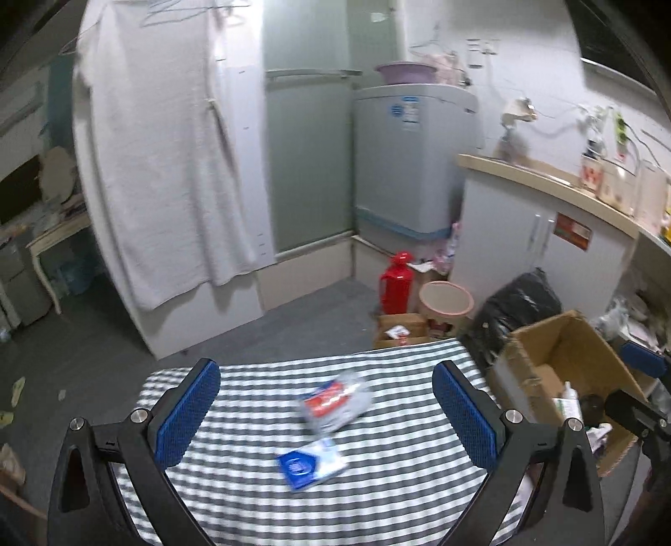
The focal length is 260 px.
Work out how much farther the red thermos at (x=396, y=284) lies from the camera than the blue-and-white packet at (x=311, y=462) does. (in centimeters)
Around 79.3 centimetres, I think.
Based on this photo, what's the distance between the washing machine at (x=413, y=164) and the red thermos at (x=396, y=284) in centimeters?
I'd say 49.6 centimetres.
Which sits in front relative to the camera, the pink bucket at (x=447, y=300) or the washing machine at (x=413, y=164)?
That would be the washing machine.
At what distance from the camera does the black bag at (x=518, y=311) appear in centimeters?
Its depth is about 70.2 centimetres.
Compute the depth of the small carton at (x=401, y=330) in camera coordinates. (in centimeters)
I'd estimate 84.0 centimetres.
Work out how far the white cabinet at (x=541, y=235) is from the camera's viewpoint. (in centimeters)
Estimated at 64.8 centimetres.
